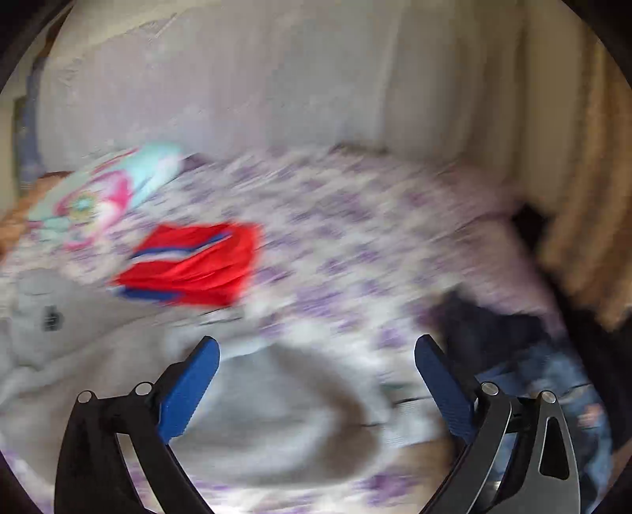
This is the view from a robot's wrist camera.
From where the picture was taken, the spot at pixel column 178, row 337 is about 24.3 cm away.
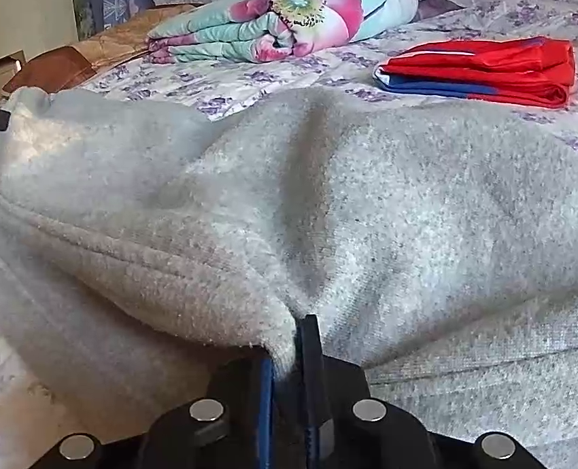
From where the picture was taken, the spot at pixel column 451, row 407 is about 10.0 cm away.
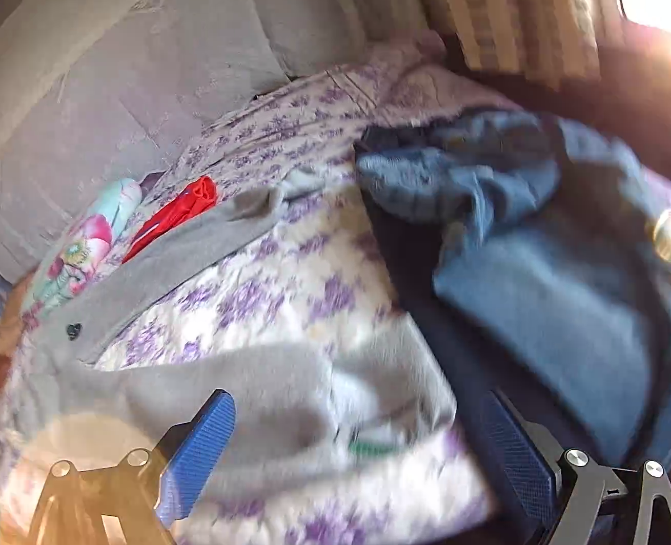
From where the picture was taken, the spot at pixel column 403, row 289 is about 22.8 cm away.
